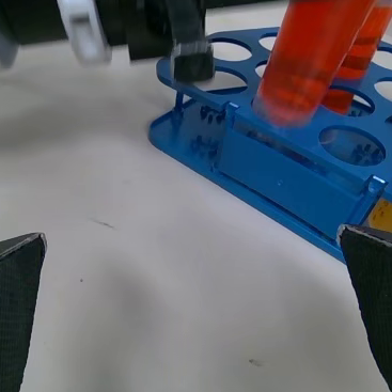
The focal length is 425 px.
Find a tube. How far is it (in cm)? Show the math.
Location: (307, 46)
Edge pixels: (283, 20), (346, 54)
Size in pixels = √((346 - 283)² + (54 - 20)²) = 72 px
Real size ≈ 2.9 cm
Depth = focal length · real size / size in pixels = 425 · 2.9 / 72 = 17.1 cm
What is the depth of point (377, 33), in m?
0.215
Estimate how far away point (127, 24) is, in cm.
14.0
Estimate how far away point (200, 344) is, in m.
0.154
